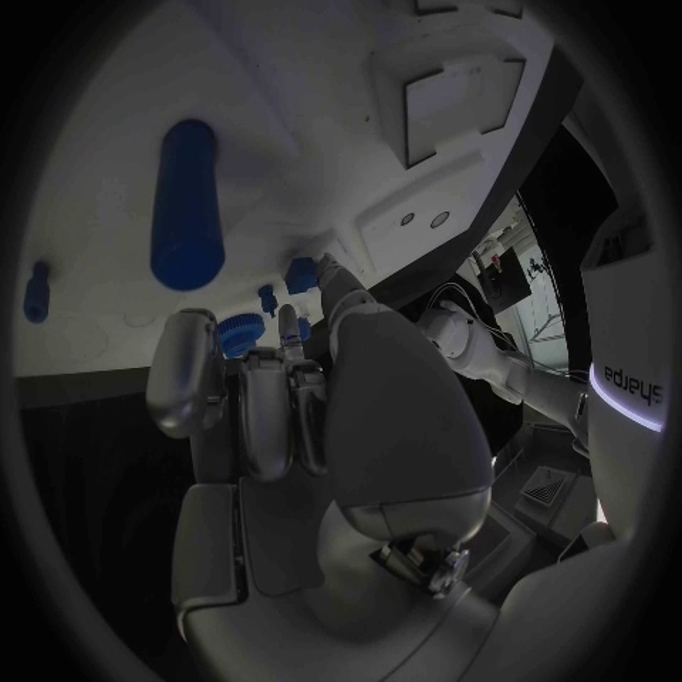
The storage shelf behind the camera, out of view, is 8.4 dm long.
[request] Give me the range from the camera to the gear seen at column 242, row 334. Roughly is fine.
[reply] The gear seen at column 242, row 334 sits about 17 cm away.
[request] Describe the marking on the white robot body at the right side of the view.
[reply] It has the dark word "sharpa" on it, appearing upside down.
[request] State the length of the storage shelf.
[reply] 8.4 dm
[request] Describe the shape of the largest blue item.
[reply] It is a long cylinder.
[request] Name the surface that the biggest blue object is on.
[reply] the white tabletop
